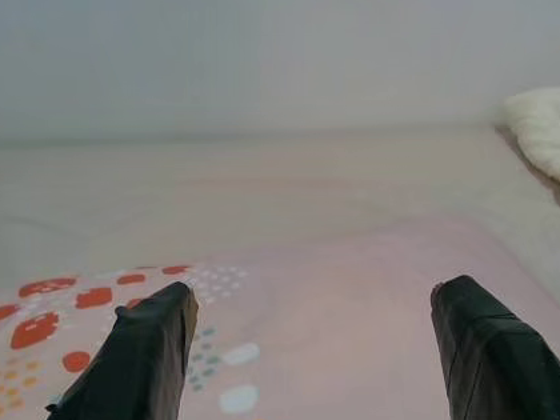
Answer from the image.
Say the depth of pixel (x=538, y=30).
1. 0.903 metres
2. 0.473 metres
1.
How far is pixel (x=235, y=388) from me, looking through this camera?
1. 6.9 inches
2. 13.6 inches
2.
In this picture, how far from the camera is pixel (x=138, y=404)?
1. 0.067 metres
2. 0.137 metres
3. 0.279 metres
1.
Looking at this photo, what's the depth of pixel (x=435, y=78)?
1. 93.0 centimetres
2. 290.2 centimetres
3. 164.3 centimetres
1.
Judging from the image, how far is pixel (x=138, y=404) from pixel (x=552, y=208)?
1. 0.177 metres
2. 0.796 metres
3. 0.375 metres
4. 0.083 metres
2.
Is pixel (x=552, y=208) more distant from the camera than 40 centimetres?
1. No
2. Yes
2.
